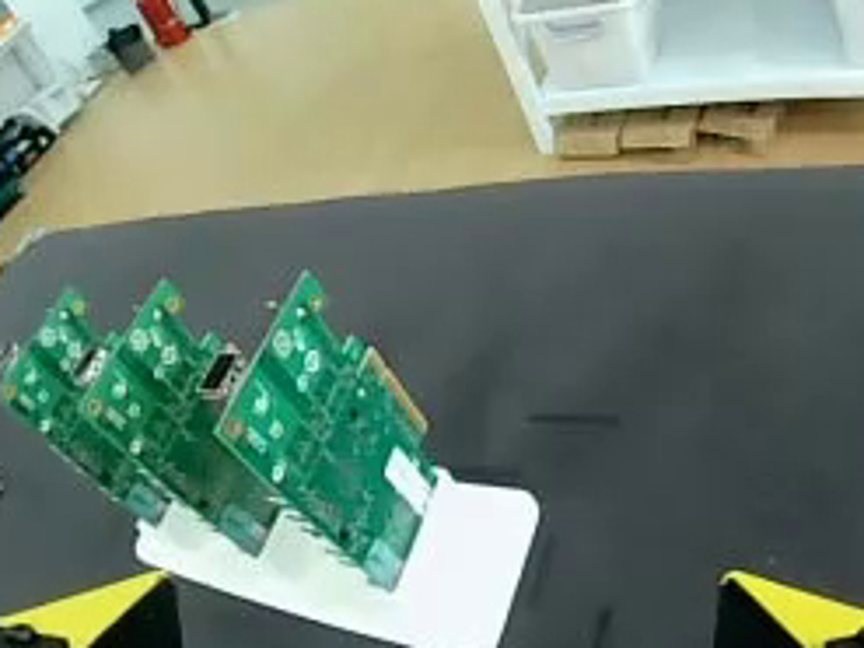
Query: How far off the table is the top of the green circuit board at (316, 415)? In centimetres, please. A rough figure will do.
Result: roughly 14 cm
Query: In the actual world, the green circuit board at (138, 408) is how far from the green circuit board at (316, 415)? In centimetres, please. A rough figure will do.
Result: roughly 8 cm
